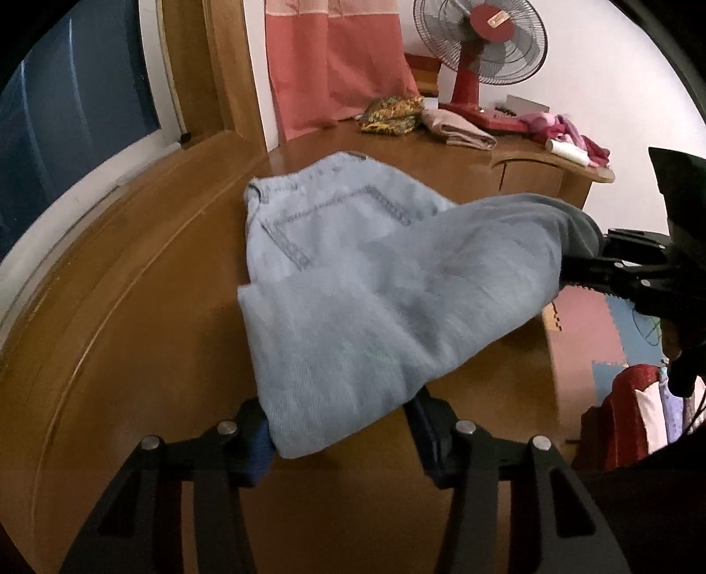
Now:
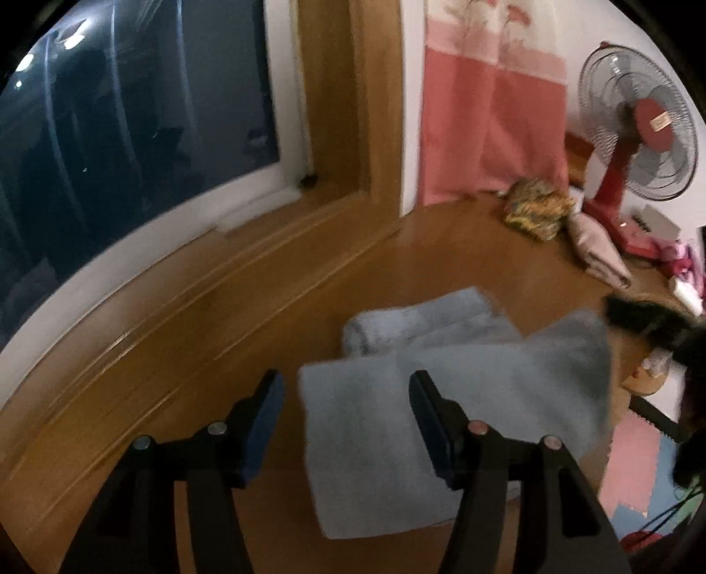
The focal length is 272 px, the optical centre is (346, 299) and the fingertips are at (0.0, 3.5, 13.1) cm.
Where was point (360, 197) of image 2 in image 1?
[228, 133]
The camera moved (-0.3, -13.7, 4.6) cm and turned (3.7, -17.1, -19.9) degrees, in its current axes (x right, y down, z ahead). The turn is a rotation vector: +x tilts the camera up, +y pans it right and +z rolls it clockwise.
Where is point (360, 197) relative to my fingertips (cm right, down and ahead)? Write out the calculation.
Same point in image 1: (228, 133)
Lens distortion: too large to triangulate
Estimated depth ≈ 33.9 cm
Right of the camera ≈ 1.9 cm
Down from the camera ≈ -13.4 cm
Offset = (right, down, depth) − fingertips = (1.9, -13.4, 33.9) − (0.0, 3.5, 13.1) = (1.9, -16.9, 20.8) cm
Is that point where the fingertips would close? no
